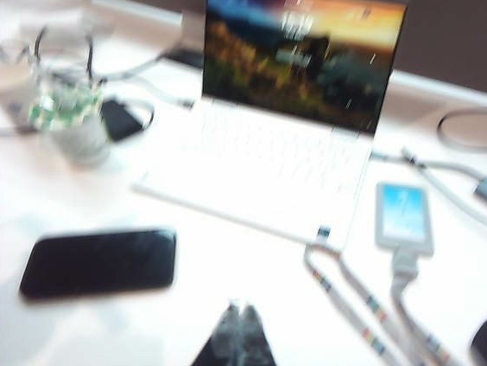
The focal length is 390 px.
Operator: Is the phone at column 98, row 260 on the left or right of the gripper as seen in the photo?
[A] left [B] right
Robot: [A]
Operator: If the hand keeps moving straight where it points, how far until the fingertips are level with the phone at column 98, row 260?
[A] 0.56 metres [B] 0.26 metres [C] 1.24 metres
Robot: [B]
